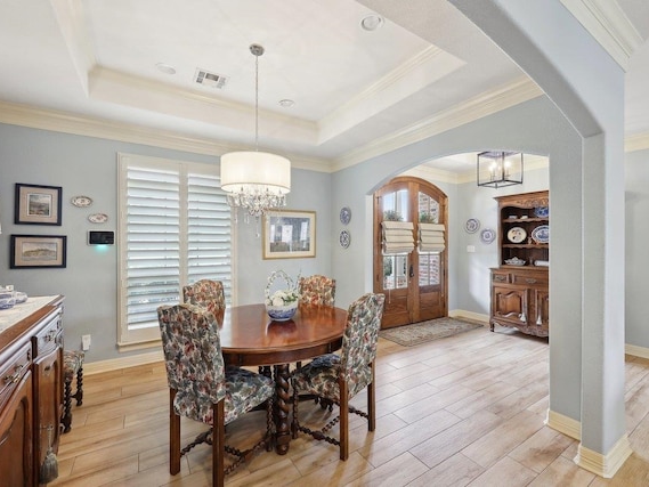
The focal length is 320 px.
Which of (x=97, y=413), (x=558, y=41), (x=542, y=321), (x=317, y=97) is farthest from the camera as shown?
(x=542, y=321)

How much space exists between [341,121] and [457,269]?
12.7ft

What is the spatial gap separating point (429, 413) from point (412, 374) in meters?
0.75

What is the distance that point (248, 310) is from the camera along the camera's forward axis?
2989mm

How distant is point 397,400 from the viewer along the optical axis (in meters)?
2.80

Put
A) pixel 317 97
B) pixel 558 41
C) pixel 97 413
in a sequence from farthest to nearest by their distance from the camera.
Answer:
pixel 317 97 > pixel 97 413 > pixel 558 41

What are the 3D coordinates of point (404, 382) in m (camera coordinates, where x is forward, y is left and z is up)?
(3.16, -0.81, -1.39)

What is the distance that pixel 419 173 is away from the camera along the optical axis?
17.9 ft

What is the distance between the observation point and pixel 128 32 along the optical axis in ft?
7.74

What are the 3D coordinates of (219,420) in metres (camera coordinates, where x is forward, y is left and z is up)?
(1.81, 0.58, -0.99)

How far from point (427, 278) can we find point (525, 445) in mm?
3620

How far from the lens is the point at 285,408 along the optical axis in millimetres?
2220

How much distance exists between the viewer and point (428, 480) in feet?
6.09

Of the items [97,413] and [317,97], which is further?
[317,97]

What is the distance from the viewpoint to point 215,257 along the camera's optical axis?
4079 millimetres

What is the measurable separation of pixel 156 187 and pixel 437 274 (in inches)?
183

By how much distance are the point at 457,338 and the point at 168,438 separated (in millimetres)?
3789

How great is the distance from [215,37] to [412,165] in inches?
89.5

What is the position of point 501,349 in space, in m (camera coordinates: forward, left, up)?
(4.02, -2.30, -1.38)

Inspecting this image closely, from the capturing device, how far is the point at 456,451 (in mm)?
2115

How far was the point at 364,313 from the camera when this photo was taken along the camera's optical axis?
2.07m

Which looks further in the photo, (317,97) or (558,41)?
(317,97)

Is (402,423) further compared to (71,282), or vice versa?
(71,282)
